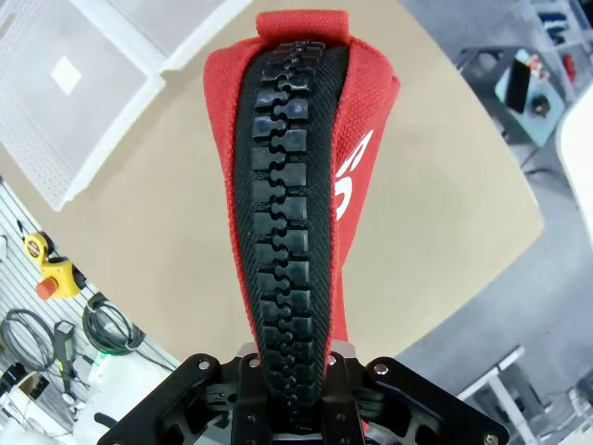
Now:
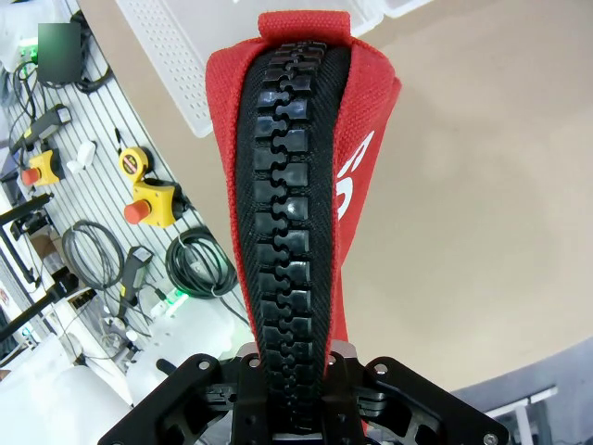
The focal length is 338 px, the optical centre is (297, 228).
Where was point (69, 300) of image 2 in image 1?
[22, 388]
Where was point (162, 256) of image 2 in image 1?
[81, 325]
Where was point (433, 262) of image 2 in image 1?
hidden
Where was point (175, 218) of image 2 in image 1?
[79, 287]
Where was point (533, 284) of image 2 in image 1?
[384, 257]
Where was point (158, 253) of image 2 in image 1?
[78, 323]
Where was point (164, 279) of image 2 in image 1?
[89, 346]
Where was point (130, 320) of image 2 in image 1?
[77, 393]
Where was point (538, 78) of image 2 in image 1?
hidden
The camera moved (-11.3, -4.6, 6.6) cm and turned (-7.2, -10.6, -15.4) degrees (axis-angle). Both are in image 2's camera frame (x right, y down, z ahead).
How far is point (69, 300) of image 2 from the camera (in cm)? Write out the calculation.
Match in image 1: (22, 388)
Lens distortion: too large to triangulate
Estimated depth: about 76.3 cm
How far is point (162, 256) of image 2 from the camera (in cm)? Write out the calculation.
Match in image 1: (81, 325)
Lens distortion: too large to triangulate
Estimated depth: about 68.7 cm
